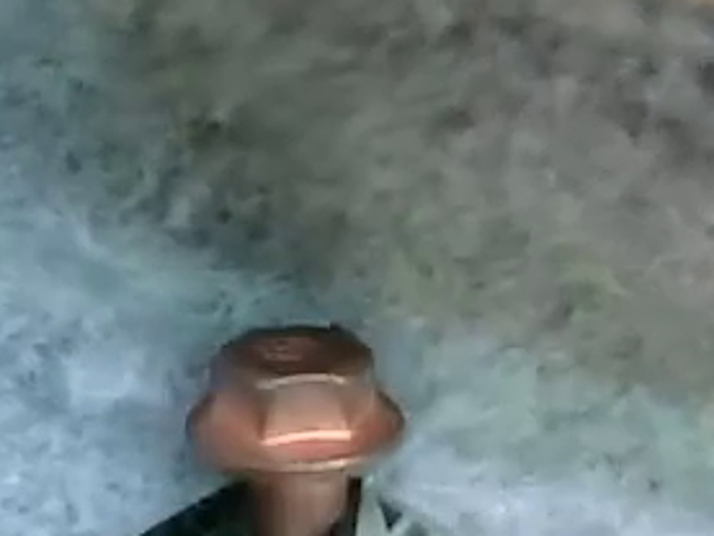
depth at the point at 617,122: 4 in.
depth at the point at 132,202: 4 in.
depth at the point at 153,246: 4 in.
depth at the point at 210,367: 4 in.
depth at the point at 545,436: 5 in.
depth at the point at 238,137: 4 in.
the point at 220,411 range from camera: 4 in.
